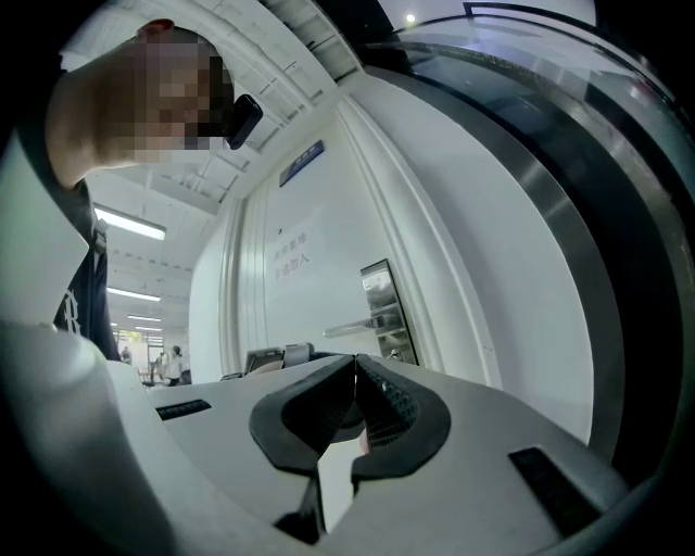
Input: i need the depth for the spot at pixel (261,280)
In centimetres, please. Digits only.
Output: 61.0
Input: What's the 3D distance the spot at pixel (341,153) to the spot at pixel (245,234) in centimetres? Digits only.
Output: 65.1
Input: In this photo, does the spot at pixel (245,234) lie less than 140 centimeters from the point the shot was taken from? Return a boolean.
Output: True
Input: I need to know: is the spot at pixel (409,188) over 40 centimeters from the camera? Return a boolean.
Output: False
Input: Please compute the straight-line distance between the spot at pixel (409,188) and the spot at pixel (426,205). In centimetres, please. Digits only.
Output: 5.6
